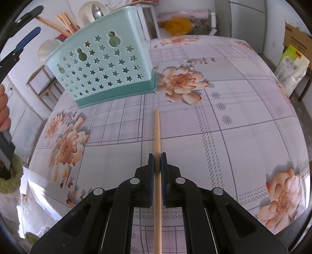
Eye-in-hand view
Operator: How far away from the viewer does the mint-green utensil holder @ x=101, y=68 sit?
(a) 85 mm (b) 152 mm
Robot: b
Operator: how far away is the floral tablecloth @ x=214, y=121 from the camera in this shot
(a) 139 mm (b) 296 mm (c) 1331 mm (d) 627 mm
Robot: a
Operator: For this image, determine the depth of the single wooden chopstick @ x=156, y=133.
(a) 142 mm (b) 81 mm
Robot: a
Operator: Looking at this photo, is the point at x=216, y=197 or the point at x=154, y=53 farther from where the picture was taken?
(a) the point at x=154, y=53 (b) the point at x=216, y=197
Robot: a
